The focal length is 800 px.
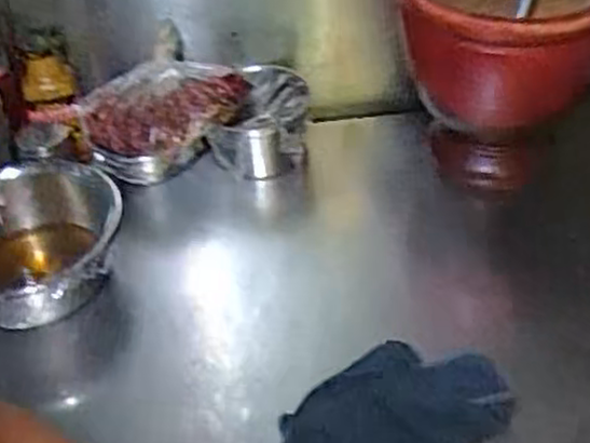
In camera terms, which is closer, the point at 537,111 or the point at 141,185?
the point at 537,111

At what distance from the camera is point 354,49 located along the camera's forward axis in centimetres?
105.8

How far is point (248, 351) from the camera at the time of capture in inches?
33.57

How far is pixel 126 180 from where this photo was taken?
3.283 ft

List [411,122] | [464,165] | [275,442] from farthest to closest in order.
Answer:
[411,122] → [464,165] → [275,442]

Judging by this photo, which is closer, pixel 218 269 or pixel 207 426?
pixel 207 426

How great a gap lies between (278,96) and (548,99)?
0.335 metres

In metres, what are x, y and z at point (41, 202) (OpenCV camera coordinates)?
(-0.296, -0.024, 0.965)

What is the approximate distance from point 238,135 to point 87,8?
25.8cm

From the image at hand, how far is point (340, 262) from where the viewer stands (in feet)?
3.104

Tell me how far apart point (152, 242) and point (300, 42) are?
32.9 cm

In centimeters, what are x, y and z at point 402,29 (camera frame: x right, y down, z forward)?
(14.1, -25.0, 101.8)

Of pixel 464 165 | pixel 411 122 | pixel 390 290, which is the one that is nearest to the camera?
pixel 390 290

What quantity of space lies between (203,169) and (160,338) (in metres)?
0.246

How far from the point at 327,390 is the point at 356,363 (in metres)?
0.044

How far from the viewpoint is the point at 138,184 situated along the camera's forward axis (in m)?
1.003

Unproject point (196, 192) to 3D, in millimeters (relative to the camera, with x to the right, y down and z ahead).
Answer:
(-126, -38, 1048)

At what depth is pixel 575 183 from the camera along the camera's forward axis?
0.957 metres

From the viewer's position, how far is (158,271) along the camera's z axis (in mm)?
951

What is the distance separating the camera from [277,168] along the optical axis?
1.024 m

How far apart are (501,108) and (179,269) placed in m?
0.421

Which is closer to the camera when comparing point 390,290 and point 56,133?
point 390,290

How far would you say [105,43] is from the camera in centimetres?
103.5
